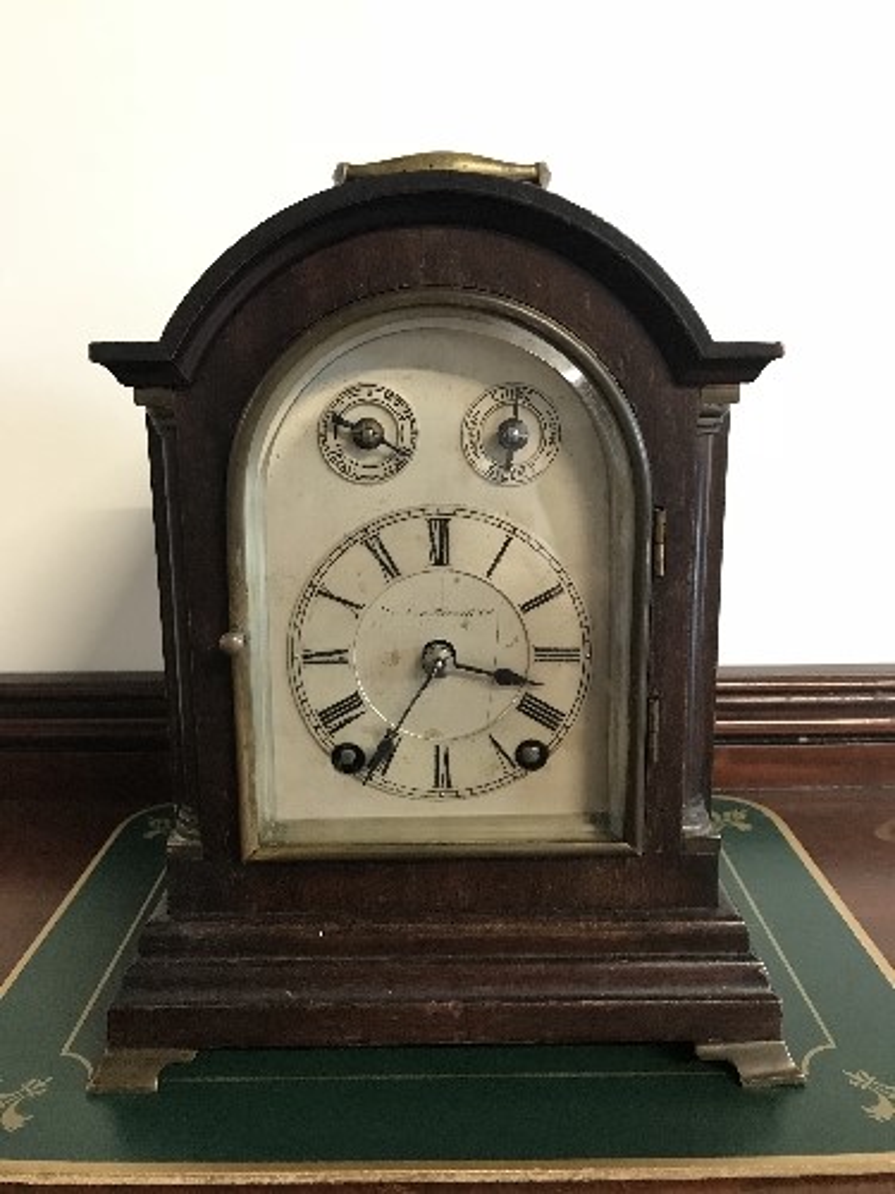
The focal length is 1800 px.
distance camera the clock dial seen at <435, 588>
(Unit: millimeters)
689

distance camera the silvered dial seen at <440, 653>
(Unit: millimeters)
690

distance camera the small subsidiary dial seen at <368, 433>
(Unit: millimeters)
668

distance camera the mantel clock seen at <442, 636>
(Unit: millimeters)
692

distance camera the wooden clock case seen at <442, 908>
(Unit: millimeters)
704

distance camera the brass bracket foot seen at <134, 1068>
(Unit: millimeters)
683

